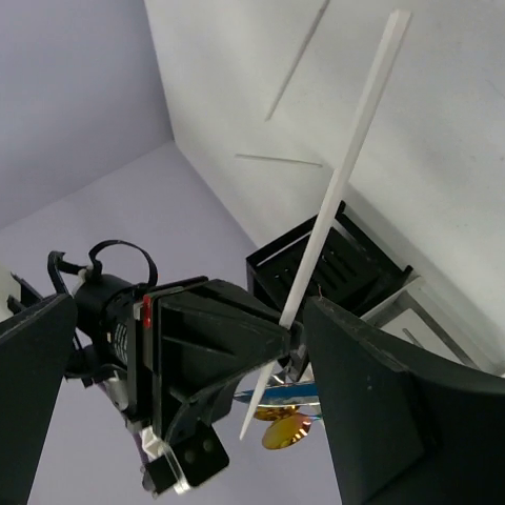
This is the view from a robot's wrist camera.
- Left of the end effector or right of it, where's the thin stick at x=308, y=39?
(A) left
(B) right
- (B)
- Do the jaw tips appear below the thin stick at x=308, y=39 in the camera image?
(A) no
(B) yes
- (B)
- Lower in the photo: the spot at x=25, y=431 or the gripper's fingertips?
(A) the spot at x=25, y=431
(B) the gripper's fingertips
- (A)
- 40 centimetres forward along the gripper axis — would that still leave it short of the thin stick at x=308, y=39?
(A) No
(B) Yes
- (A)
